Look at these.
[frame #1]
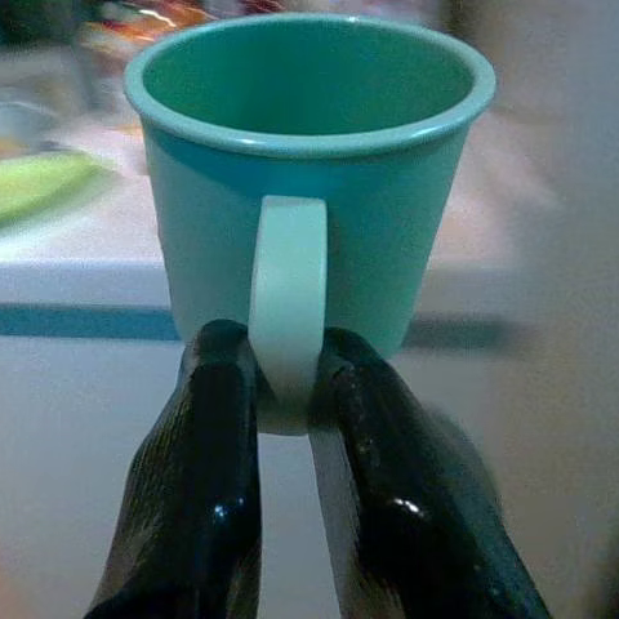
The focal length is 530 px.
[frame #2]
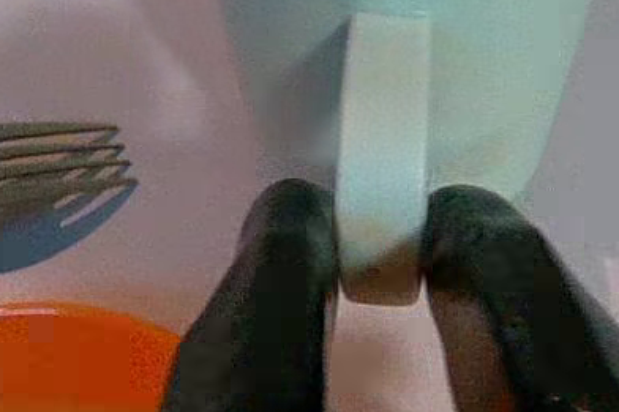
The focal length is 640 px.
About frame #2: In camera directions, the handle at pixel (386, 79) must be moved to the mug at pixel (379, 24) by 0.0 cm to the left, 0.9 cm up and 0.7 cm forward.
